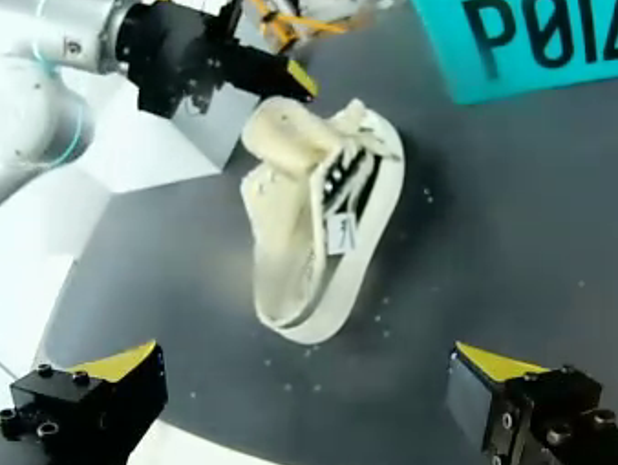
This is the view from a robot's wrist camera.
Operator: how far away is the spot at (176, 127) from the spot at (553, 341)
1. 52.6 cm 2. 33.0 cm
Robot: 1. 52.6 cm
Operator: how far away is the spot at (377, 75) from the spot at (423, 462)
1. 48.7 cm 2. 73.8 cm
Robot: 1. 48.7 cm
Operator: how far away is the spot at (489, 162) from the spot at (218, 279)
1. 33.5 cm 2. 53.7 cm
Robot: 1. 33.5 cm
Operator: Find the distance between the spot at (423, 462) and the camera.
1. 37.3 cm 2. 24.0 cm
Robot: 2. 24.0 cm
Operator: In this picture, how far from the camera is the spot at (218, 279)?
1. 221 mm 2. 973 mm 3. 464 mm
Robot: 3. 464 mm
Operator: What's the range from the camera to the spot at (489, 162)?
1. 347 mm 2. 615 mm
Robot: 1. 347 mm
